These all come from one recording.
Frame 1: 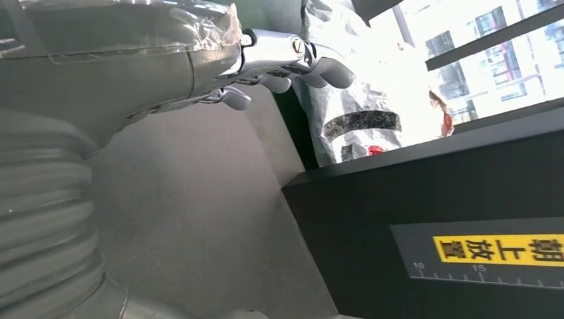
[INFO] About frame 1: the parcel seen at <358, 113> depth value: 32.3 cm
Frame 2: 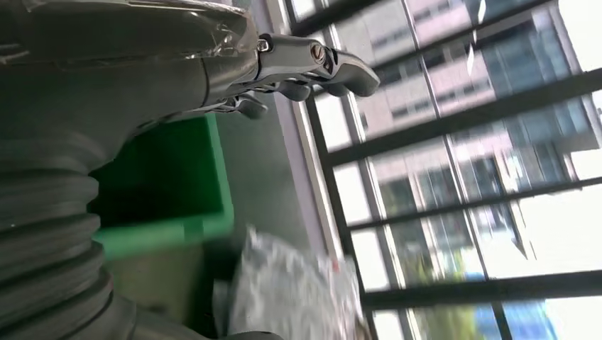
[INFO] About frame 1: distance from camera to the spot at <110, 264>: 15.2 cm
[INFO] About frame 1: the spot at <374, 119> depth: 32.4 cm
